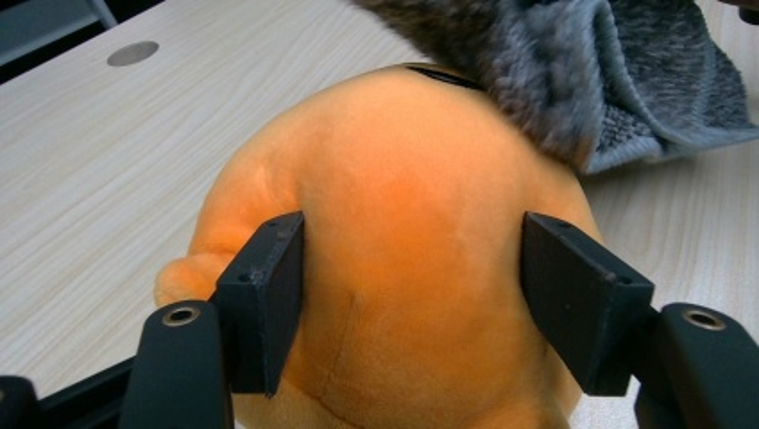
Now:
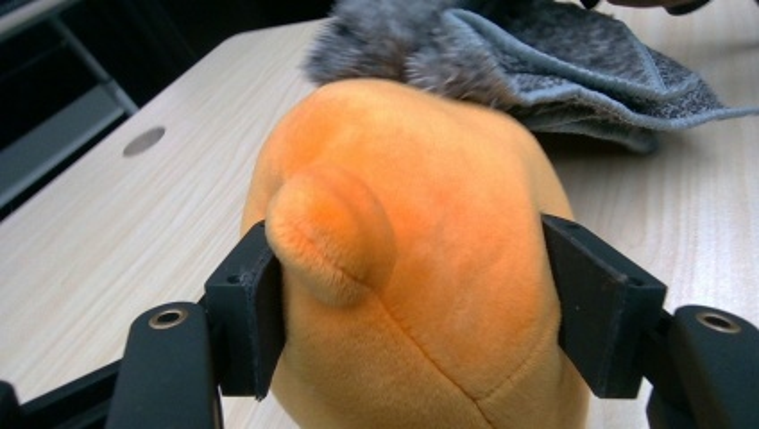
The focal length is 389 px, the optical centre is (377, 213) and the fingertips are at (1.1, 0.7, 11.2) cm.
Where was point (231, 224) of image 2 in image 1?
[226, 160]
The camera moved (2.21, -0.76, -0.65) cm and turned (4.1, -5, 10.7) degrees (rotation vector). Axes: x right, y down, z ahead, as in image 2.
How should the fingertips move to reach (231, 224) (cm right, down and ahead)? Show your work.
Same point in image 1: (226, 160)
Lens distortion: small
Corrected for the turn = (226, 160) rotated by (-4.1, 5, -10.7) degrees = (260, 214)
Parallax in x = 260 - 231 = 29 px
Pixels from centre = 260 - 377 = -117 px
Depth = (focal length × move right - pixels from centre × move ahead) / parallax = (389 × 2.21 - (-117) × (-0.65)) / 29 = (859.69 - 76.05) / 29 = 783.64 / 29 = 27.0 cm
Right of the camera = (x - centre x) × depth / focal length = (231 - 377) × 27.0 / 389 = -10.1 cm
Down from the camera = (y - centre y) × depth / focal length = (224 - 213) × 27.0 / 389 = 0.8 cm
Offset = (right, down, depth) - fingertips = (-10.1, 0.8, 27.0) - (1.1, 0.7, 11.2) = (-11.2, 0.1, 15.8) cm
Between the fingers? no
